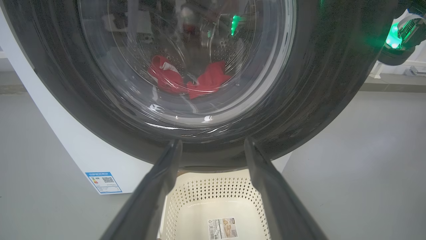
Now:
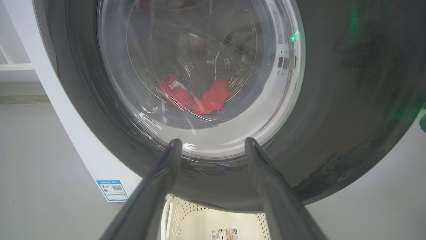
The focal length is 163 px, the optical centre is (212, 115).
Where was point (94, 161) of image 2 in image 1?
[80, 152]
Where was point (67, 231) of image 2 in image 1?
[58, 225]
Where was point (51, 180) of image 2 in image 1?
[40, 173]
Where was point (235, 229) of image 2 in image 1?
[232, 219]
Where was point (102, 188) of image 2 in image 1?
[91, 180]
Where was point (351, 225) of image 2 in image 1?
[349, 211]
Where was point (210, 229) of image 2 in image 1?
[207, 219]
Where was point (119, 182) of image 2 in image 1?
[109, 173]
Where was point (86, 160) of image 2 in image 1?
[72, 151]
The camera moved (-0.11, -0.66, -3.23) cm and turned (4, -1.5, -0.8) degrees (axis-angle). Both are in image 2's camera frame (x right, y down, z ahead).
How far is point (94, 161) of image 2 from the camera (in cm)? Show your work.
In image 1: (80, 152)
Lens distortion: too large to triangulate
Depth by eye ~ 41.7 cm
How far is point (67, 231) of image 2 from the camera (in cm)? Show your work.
In image 1: (58, 225)
Lens distortion: too large to triangulate
Depth by eye ~ 45.5 cm
